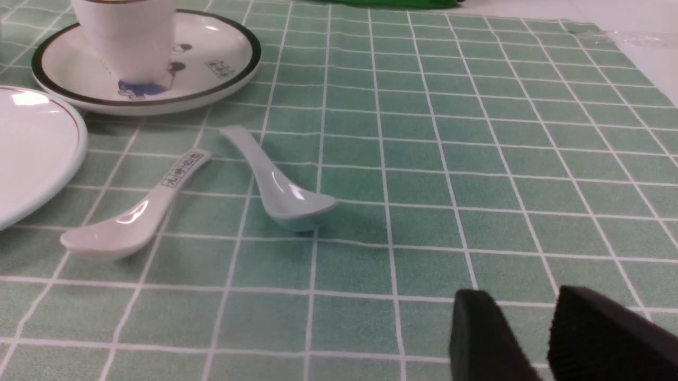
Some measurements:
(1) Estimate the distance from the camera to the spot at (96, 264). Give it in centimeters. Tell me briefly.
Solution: Depth: 27.9 centimetres.
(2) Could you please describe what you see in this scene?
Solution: A table with a green surface and a white grid of lines holds some white tableware, mostly toward the left side. Some pieces have dark rims or small printed designs, and much of the right side of the table is empty. Dark gripper fingers show at the bottom right edge.
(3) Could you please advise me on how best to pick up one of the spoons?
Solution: Grip it gently by the handle.
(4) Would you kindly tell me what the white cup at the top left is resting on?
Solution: The cup is resting on a white plate with a dark rim.
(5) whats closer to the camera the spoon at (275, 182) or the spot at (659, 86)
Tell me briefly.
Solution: Closer: the spoon at (275, 182)
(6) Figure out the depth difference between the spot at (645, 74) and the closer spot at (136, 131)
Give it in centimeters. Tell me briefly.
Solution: Roughly 13.8 centimetres.
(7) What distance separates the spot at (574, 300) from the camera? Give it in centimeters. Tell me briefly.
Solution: Around 10.8 centimetres.
